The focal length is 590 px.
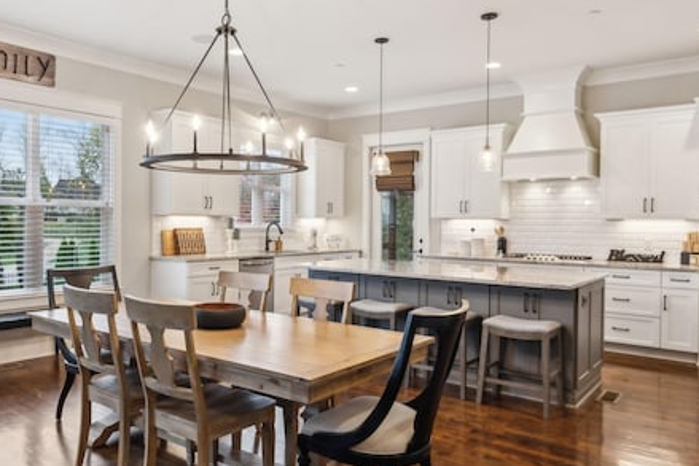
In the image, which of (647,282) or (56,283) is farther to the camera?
(647,282)

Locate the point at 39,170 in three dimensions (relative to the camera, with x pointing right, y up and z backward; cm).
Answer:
(-282, 57, -506)

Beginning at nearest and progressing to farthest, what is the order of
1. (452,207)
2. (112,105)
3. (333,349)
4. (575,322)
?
1. (333,349)
2. (575,322)
3. (112,105)
4. (452,207)

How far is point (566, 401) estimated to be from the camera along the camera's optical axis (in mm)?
4320

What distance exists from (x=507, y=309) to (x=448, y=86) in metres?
3.56

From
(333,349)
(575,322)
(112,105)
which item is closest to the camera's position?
(333,349)

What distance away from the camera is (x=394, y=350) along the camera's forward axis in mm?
2630

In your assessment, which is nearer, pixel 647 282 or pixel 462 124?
pixel 647 282

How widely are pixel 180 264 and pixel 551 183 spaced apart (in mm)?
4243

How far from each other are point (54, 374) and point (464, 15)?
442 centimetres

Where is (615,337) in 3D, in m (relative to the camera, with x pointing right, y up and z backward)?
(2.60, -1.04, -6.09)

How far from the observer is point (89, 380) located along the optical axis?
291cm

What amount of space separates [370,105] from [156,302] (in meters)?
6.31

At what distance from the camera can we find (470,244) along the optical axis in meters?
7.12

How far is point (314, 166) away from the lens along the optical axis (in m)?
7.93

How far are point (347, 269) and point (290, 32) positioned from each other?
2.14 meters

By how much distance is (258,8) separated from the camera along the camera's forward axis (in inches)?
176

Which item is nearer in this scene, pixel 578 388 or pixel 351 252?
pixel 578 388

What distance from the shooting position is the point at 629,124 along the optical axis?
6.30m

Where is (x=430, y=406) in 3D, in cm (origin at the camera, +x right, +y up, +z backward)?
(31, -68, -235)

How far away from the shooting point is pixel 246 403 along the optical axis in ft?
8.68

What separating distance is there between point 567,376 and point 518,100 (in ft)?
12.4

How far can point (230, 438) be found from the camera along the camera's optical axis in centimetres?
338
